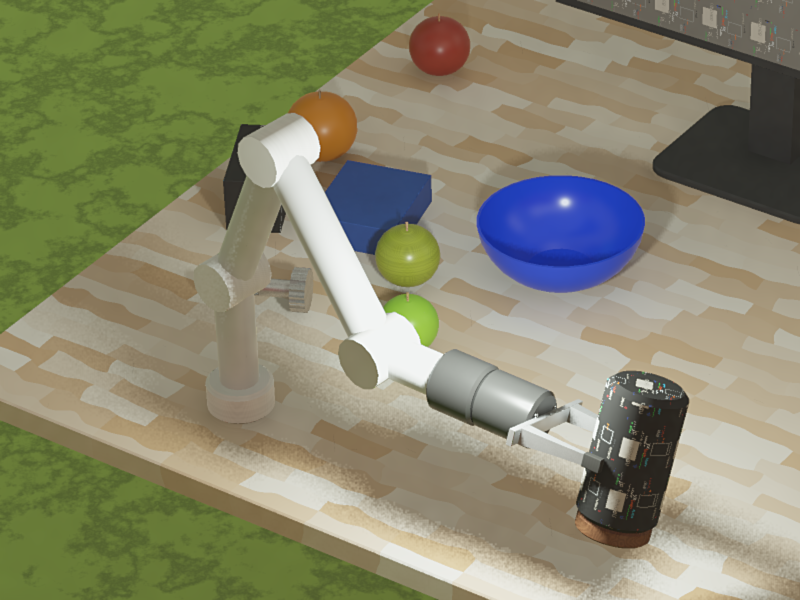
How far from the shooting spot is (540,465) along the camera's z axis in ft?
10.31

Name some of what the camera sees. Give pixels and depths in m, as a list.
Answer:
- box (376, 201): 3.479 m
- bowl (560, 231): 3.463 m

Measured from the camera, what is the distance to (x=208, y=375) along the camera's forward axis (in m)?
3.23

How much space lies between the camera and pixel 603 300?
132.85 inches

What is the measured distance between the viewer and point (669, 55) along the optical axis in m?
3.79

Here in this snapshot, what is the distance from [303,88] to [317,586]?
1255mm

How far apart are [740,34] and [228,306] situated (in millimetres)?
731

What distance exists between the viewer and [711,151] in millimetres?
3594

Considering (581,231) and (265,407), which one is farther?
(581,231)

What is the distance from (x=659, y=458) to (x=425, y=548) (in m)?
0.33

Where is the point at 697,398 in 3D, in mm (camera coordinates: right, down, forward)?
(303, 100, 3226)

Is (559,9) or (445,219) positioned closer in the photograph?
(445,219)

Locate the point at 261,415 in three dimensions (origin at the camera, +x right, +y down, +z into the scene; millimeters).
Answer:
(-140, 117, 3210)

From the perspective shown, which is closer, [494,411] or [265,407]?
[494,411]

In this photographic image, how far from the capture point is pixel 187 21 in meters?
5.32

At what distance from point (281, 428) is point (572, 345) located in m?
0.33

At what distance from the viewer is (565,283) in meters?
3.33

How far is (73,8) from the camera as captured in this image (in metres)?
5.37
